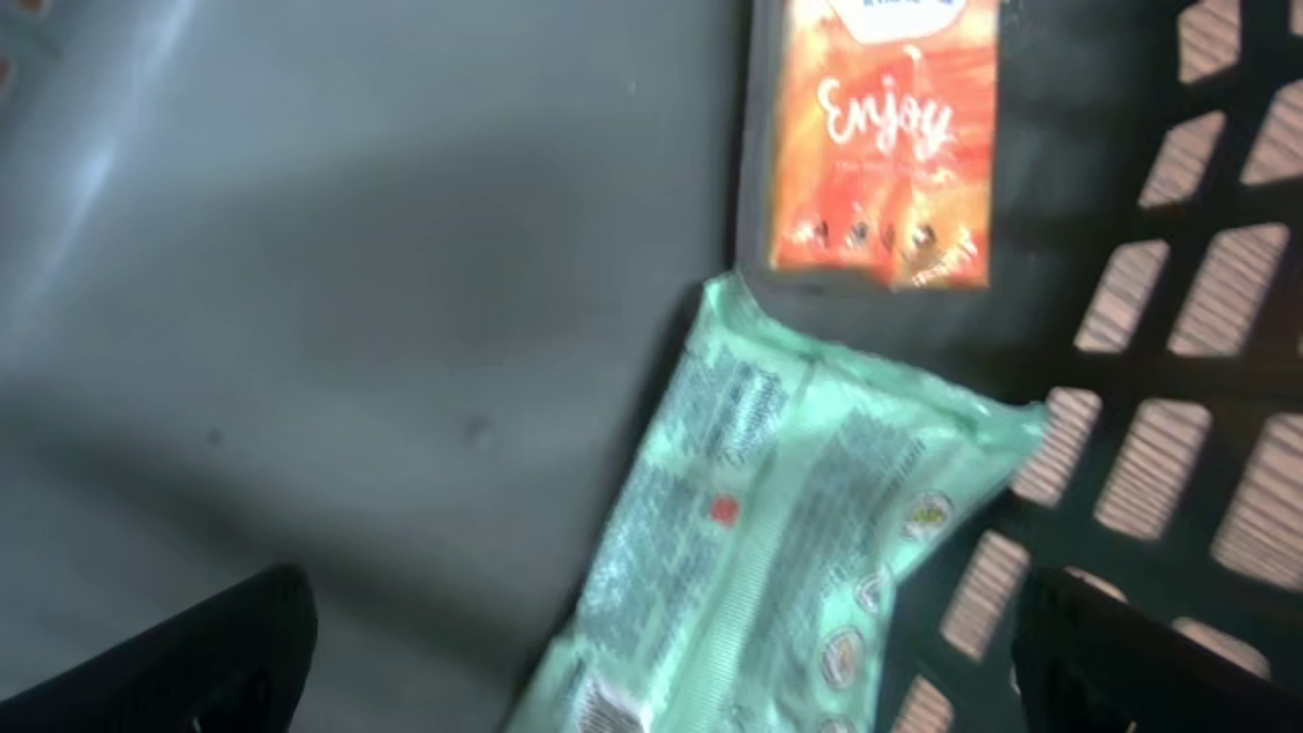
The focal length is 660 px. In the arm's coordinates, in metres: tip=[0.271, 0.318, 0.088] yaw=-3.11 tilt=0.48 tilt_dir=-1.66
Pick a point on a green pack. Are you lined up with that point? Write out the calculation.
Green pack: pixel (764, 528)
Spot straight below the gripper: (636, 531)
Error right in the image ≈ 0.026 m
Error up in the image ≈ 0.002 m
Image right, in the arm's axes = (cos(yaw), sin(yaw)) = (cos(-3.11), sin(-3.11)) = (-1.000, -0.032)
Image up, in the arm's axes = (-sin(yaw), cos(yaw)) = (0.032, -1.000)
Move = error right × image right + error up × image up = 0.026 × (-1.000, -0.032) + 0.002 × (0.032, -1.000) = (-0.026, -0.003) m
Target = tip + move = (0.271, 0.318) + (-0.026, -0.003) = (0.245, 0.315) m
Distance to move = √((-0.026)² + (-0.003)²) = 0.026 m
Lined up (within 0.02 m)? 0.026 ≥ 0.02, so no
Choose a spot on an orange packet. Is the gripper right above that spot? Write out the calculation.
Orange packet: pixel (880, 135)
Spot straight below the gripper: (636, 531)
Error right in the image ≈ 0.049 m
Error up in the image ≈ 0.083 m
Image right, in the arm's axes = (cos(yaw), sin(yaw)) = (cos(-3.11), sin(-3.11)) = (-1.000, -0.032)
Image up, in the arm's axes = (-sin(yaw), cos(yaw)) = (0.032, -1.000)
Move = error right × image right + error up × image up = 0.049 × (-1.000, -0.032) + 0.083 × (0.032, -1.000) = (-0.046, -0.085) m
Target = tip + move = (0.271, 0.318) + (-0.046, -0.085) = (0.225, 0.233) m
Distance to move = √((-0.046)² + (-0.085)²) = 0.097 m
Lined up (within 0.02 m)? 0.097 ≥ 0.02, so no
